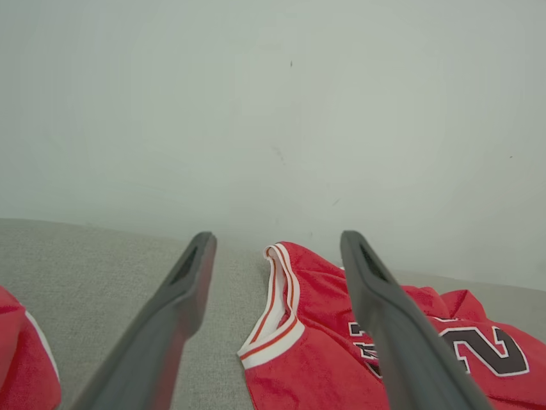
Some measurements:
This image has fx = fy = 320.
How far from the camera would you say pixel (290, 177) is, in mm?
648mm
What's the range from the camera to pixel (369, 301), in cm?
8.0cm
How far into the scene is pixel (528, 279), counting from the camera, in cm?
91.8cm
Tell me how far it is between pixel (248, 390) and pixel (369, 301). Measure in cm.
19.5cm
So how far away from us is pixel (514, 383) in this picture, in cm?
26.0cm
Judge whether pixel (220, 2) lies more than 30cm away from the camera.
yes
